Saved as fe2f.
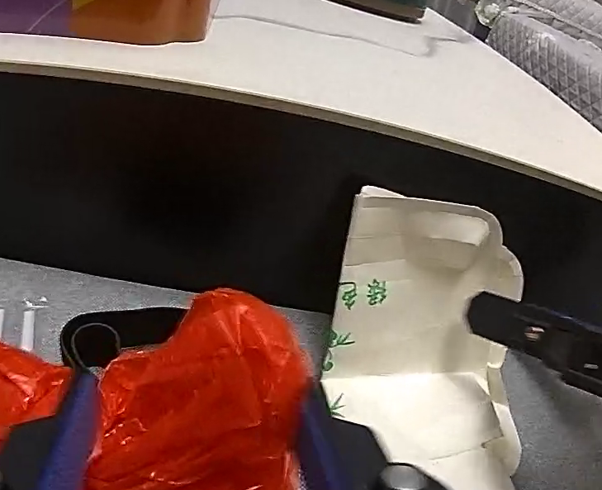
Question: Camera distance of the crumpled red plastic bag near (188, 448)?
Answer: 102 millimeters

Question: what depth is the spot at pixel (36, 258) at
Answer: 214 millimeters

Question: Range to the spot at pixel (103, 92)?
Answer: 173 millimeters

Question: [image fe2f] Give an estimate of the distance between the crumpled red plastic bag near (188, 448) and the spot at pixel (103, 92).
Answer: 133 millimeters

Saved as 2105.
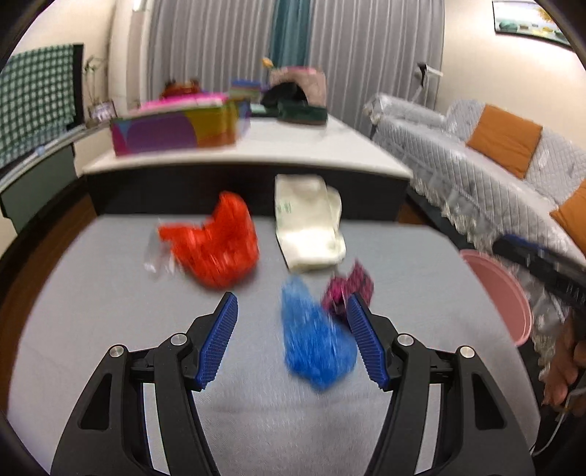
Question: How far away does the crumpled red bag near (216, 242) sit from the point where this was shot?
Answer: 218 millimeters

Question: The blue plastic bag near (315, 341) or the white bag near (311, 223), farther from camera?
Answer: the white bag

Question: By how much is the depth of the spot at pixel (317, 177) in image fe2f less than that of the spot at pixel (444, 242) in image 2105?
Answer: 154 millimeters

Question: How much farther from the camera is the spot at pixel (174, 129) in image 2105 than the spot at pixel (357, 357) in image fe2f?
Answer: 78 millimeters

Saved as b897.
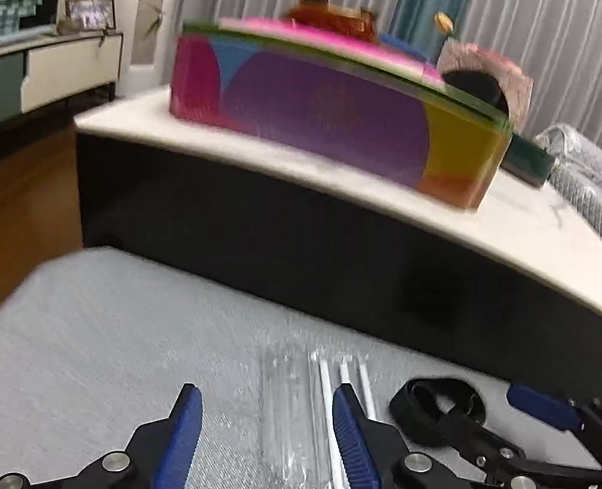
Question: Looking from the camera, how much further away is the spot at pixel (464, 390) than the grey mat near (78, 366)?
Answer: 35 millimeters

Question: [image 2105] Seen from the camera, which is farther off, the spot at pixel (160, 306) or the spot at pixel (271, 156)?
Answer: the spot at pixel (271, 156)

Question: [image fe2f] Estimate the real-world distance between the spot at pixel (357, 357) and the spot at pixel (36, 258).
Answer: 153 millimeters

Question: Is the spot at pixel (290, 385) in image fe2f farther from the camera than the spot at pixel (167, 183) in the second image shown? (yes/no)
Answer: no

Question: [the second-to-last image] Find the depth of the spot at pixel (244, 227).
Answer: 225 millimeters

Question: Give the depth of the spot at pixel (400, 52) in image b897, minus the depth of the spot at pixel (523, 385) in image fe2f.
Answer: 388 millimeters

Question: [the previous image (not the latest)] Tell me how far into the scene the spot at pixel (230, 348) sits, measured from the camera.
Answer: 186 millimeters

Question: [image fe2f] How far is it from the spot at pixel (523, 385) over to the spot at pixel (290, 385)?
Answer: 189 millimeters

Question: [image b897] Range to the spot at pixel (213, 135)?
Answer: 237 millimeters

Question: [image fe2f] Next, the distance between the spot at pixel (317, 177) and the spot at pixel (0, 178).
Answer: 134 millimeters

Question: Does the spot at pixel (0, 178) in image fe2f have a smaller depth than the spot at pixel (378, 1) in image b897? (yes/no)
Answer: yes

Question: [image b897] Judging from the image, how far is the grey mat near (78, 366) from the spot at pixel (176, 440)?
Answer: 141 millimeters

